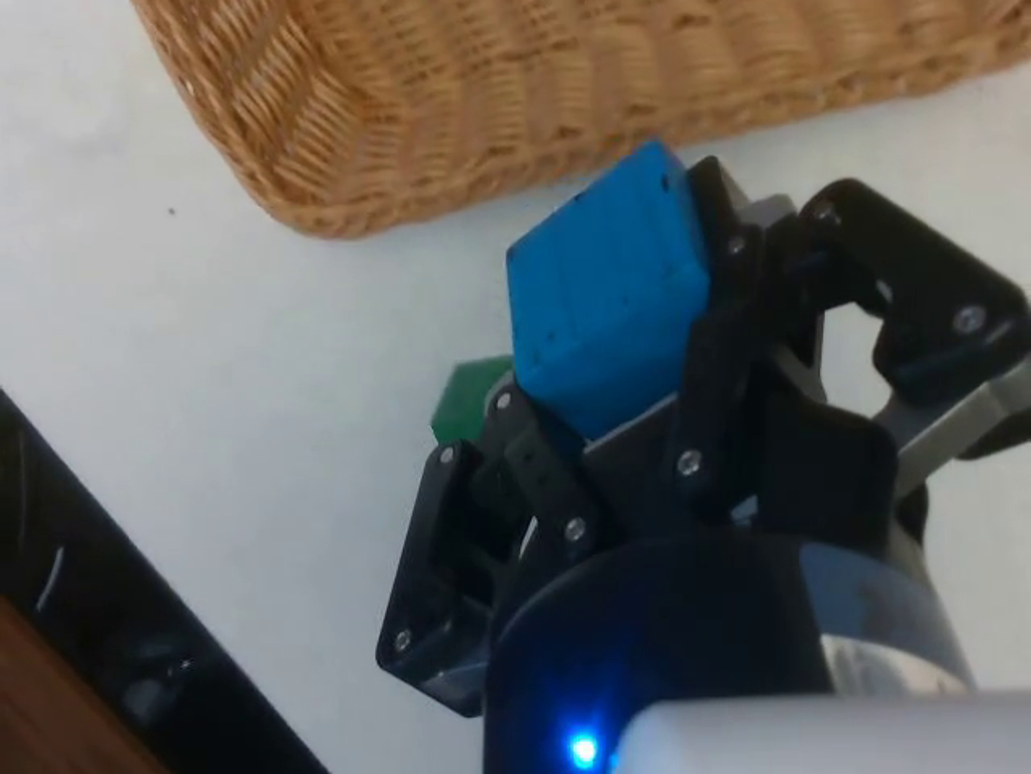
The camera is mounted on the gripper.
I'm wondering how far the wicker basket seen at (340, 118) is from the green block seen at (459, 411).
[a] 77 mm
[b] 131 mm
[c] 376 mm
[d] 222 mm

b

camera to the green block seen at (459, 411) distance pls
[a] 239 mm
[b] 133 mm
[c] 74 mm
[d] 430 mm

d

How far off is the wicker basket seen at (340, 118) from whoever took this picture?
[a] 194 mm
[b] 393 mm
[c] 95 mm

b

